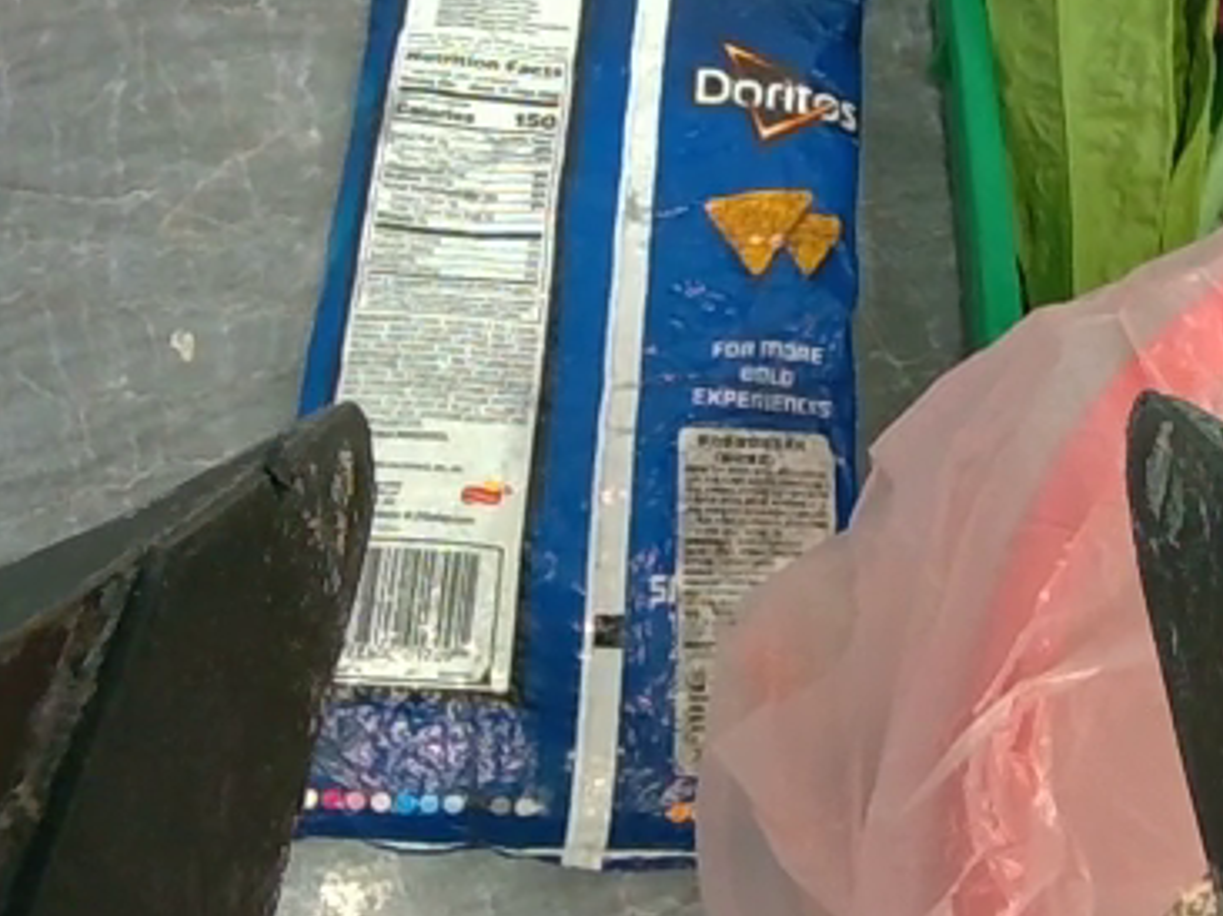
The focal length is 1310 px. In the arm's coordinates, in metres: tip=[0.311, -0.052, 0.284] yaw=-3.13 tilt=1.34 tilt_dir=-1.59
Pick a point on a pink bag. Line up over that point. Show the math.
Pink bag: at (950, 834)
Spot straight below the gripper: (638, 738)
Error right in the image ≈ 0.036 m
Error up in the image ≈ -0.038 m
Image right, in the arm's axes = (cos(yaw), sin(yaw)) = (cos(-3.13), sin(-3.13)) = (-1.000, -0.012)
Image up, in the arm's axes = (-sin(yaw), cos(yaw)) = (0.012, -1.000)
Move = error right × image right + error up × image up = 0.036 × (-1.000, -0.012) + (-0.038) × (0.012, -1.000) = (-0.036, 0.038) m
New position = tip + move = (0.311, -0.052) + (-0.036, 0.038) = (0.275, -0.014) m
Length of the move = √((-0.036)² + 0.038²) = 0.052 m
Lined up to begin with (within 0.02 m)? 0.052 ≥ 0.02, so no
